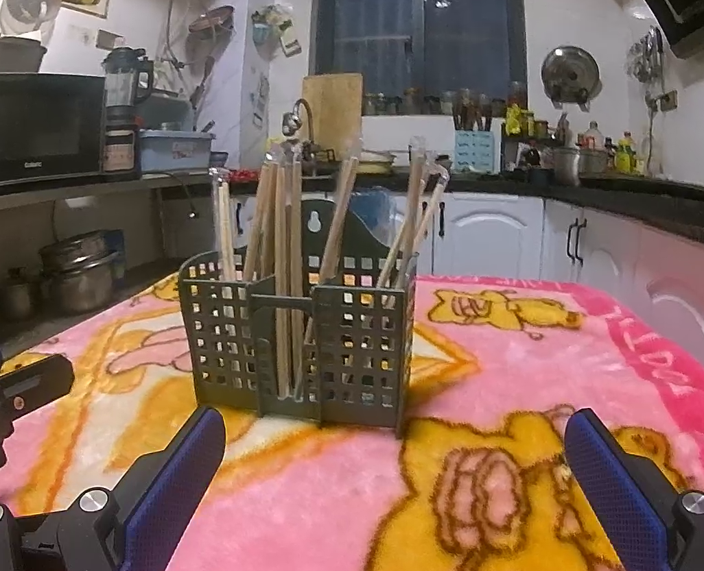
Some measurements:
Please identify which of the surface at (234, 45) and the surface at (271, 116) is nearest the camera.
the surface at (234, 45)
Please identify which of the surface at (659, 211) and the surface at (490, 11) is nearest the camera.
the surface at (659, 211)
Please tell me the depth of the surface at (479, 17) as seen from the camera. Round it.
185cm
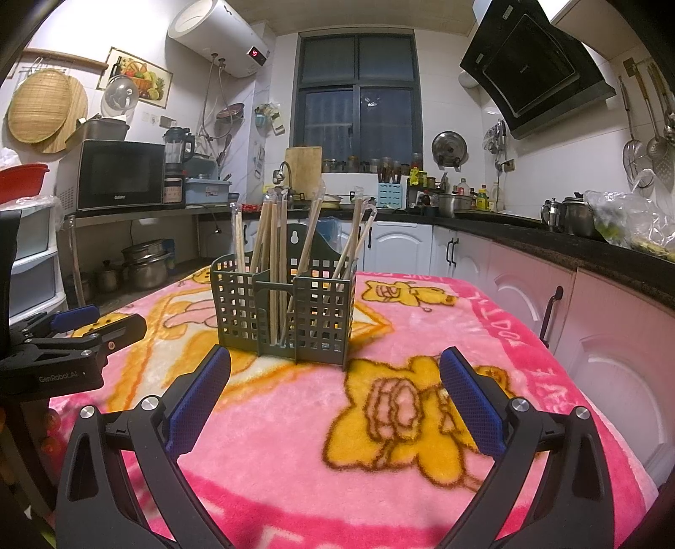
Please identify which of the surface at (379, 139) and the surface at (301, 463) is nearest the camera.
the surface at (301, 463)
Please identify which of the surface at (298, 436) and the surface at (417, 360) is nearest the camera.
the surface at (298, 436)
Please tell me the depth of the surface at (230, 85) as seen from the camera. Round it.
162cm
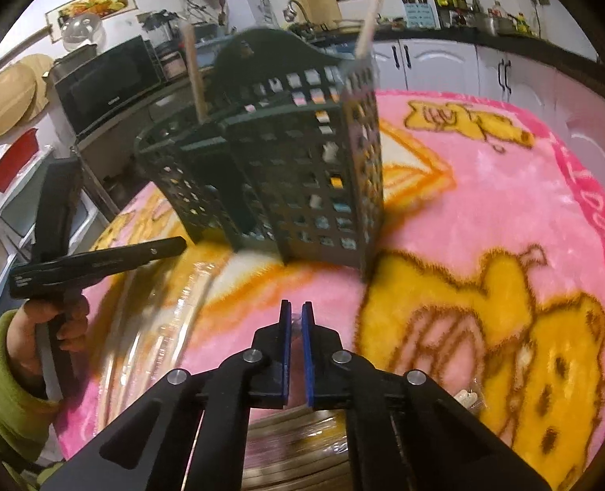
Please identify which of the surface at (395, 157) and the surface at (147, 339) is nearest the camera.
the surface at (147, 339)
Please identify which of the surface at (223, 50) and the surface at (269, 129) is nearest the camera.
the surface at (269, 129)
Please tell me the depth of the surface at (308, 108) as seen from the camera. Round it.
8cm
